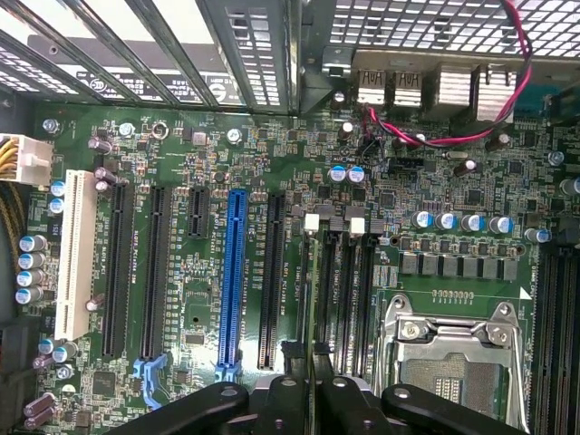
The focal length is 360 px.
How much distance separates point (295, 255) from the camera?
18.9 centimetres

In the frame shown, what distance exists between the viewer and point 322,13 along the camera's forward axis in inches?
5.09

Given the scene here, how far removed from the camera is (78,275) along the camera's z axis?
18.0 centimetres

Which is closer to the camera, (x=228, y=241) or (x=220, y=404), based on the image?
(x=220, y=404)

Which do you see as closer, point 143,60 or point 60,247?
point 143,60

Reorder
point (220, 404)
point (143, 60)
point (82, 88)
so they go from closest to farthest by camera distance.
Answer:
point (220, 404) → point (143, 60) → point (82, 88)

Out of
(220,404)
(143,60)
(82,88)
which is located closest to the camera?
(220,404)

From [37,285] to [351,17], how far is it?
0.660 feet

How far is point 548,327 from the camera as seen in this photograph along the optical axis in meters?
0.185

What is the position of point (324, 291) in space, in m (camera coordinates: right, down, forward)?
(0.019, 0.037, 0.188)

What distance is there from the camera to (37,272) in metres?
0.188

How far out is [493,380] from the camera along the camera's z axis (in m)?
0.184

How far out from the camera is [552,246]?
0.604 feet

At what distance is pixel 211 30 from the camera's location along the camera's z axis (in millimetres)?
111

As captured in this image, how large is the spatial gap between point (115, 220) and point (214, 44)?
0.110 metres

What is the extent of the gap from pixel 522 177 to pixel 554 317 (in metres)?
0.076

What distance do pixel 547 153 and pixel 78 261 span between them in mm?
251

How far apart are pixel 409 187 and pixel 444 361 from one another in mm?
93

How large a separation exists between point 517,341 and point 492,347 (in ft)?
0.046

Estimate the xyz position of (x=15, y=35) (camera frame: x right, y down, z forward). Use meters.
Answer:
(-0.096, -0.066, 0.125)

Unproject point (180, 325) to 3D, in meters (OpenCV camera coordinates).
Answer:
(-0.058, 0.056, 0.190)

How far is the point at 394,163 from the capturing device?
18.2 centimetres
